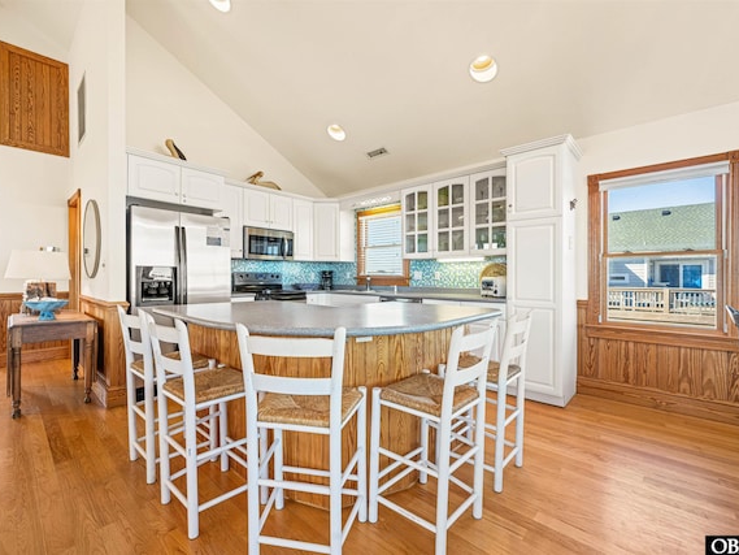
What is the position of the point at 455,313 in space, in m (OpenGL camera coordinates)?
(0.50, -0.21, -2.11)

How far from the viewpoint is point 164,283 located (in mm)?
3354

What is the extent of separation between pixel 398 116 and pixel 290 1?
4.82ft

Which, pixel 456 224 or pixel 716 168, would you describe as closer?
pixel 716 168

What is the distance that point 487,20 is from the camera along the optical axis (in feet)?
9.15

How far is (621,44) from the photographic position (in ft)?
8.85

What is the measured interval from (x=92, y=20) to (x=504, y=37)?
3.86 metres

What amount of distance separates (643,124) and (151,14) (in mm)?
5210

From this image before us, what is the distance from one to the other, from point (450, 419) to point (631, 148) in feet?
10.7

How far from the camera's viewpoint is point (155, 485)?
189 cm

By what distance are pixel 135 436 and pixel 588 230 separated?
4.09 metres

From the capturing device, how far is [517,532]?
1.62m

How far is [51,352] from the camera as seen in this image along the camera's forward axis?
4511mm

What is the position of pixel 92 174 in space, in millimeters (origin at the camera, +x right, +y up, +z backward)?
(-2755, 1020, -3396)

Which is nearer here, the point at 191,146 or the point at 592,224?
the point at 592,224

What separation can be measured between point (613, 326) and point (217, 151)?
5.09 metres

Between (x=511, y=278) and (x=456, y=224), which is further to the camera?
(x=456, y=224)

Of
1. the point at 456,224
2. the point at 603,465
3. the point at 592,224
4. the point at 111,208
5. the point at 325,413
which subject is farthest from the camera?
the point at 456,224

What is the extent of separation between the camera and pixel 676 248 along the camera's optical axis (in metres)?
3.25

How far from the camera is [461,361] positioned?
6.88 feet

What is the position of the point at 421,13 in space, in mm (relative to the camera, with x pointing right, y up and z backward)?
(414, 2138, -2891)

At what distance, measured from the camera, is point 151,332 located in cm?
165

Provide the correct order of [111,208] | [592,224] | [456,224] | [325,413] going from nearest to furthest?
1. [325,413]
2. [111,208]
3. [592,224]
4. [456,224]
